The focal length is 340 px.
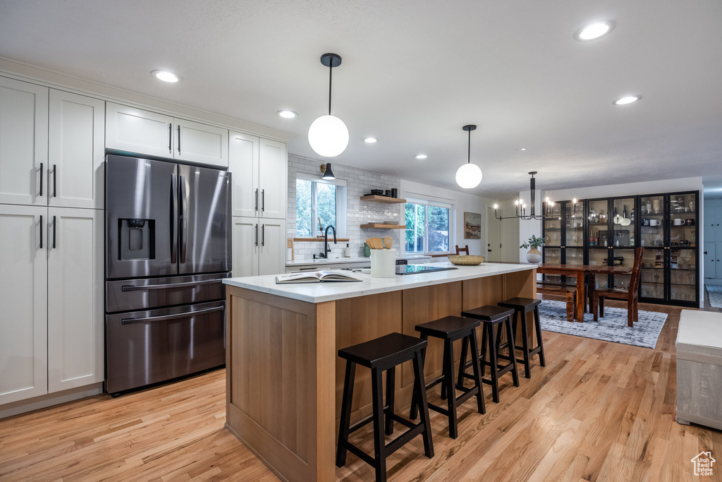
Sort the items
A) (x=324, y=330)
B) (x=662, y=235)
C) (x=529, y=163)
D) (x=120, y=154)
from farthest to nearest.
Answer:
(x=662, y=235)
(x=529, y=163)
(x=120, y=154)
(x=324, y=330)

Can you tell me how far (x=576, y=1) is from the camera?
65.2 inches

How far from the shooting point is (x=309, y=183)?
5.01 metres

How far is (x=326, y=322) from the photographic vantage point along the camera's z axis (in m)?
1.47

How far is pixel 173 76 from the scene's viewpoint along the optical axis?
243 centimetres

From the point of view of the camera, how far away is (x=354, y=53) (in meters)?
2.13

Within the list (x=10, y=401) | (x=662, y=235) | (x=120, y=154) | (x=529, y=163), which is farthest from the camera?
(x=662, y=235)

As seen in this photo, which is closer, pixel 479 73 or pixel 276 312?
pixel 276 312

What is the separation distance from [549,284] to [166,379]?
16.8 ft

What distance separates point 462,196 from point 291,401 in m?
7.28

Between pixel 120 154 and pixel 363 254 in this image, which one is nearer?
pixel 120 154

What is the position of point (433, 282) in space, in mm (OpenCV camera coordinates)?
(418, 240, 1972)

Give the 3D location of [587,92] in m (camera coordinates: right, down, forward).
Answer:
(1.76, -1.15, 2.65)

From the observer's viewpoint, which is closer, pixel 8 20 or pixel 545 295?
pixel 8 20

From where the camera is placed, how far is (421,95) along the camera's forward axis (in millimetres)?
2750

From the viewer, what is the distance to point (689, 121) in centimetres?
326

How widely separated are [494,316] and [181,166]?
2744 millimetres

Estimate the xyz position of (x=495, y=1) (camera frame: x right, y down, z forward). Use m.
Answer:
(0.65, -1.17, 1.66)

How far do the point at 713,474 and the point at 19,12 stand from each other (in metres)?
4.14

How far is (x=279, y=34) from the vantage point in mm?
1945

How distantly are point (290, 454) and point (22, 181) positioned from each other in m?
2.50

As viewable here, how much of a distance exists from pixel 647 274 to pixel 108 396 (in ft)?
27.6

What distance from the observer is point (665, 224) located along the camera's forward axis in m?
6.30
